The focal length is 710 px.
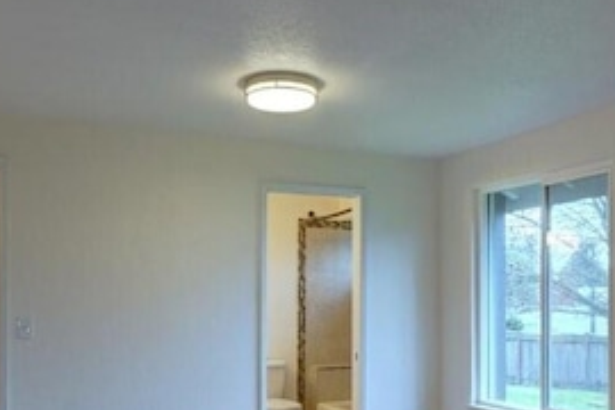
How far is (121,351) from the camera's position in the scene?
4.12 metres

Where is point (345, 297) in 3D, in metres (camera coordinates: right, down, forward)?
(0.34, 0.87, 6.58)

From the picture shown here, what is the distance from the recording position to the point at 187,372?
14.1 feet

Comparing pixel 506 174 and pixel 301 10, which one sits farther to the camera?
pixel 506 174

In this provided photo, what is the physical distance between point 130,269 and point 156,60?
4.88 ft

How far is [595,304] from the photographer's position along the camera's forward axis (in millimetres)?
4035

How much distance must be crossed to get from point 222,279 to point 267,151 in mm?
893

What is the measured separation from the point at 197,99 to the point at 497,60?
149 centimetres

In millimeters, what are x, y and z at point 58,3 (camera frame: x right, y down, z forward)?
(-882, -694, 2617)

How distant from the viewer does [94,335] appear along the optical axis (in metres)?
4.05

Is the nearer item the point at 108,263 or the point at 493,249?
the point at 108,263

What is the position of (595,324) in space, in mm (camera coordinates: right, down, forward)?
(1616, 684, 4014)

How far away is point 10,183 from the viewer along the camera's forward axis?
13.0 feet

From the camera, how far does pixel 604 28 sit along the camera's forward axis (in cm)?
289

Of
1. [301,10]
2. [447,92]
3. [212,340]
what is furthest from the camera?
[212,340]

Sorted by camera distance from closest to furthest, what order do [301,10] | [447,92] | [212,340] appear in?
[301,10] → [447,92] → [212,340]

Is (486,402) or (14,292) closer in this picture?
(14,292)

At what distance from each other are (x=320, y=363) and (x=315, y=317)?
413 mm

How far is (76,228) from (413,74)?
6.79 ft

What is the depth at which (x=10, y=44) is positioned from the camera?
2985mm

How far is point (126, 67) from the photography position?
129 inches

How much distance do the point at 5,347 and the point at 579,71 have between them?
3.23 m

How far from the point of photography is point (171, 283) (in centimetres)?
431
